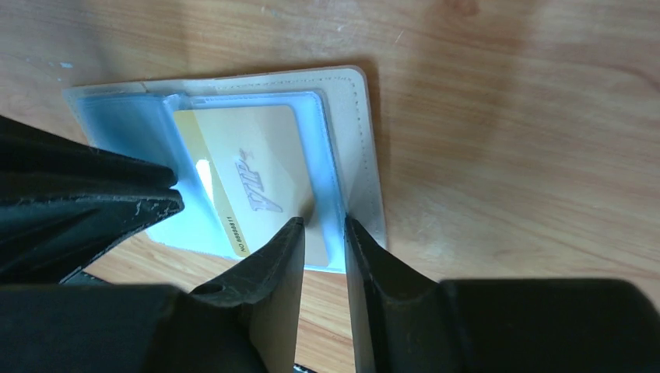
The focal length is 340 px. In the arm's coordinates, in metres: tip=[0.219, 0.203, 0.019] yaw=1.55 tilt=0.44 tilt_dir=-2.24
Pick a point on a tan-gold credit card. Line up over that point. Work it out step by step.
Tan-gold credit card: at (258, 175)
Going straight down, the gripper lands at: (314, 222)
Offset right in the picture ≈ -0.024 m
Offset up in the picture ≈ 0.020 m
Picture right, in the arm's axes = (cos(yaw), sin(yaw)) = (cos(1.55), sin(1.55)) = (0.021, 1.000)
Picture up, in the arm's axes = (-sin(yaw), cos(yaw)) = (-1.000, 0.021)
Move = offset right * picture right + offset up * picture up = -0.024 * (0.021, 1.000) + 0.020 * (-1.000, 0.021) = (-0.021, -0.024) m
New position = tip + move = (0.219, 0.203) + (-0.021, -0.024) = (0.198, 0.179) m
Distance to move = sqrt((-0.021)^2 + (-0.024)^2) = 0.032 m
Lined up already (within 0.02 m)? 0.032 >= 0.02, so no
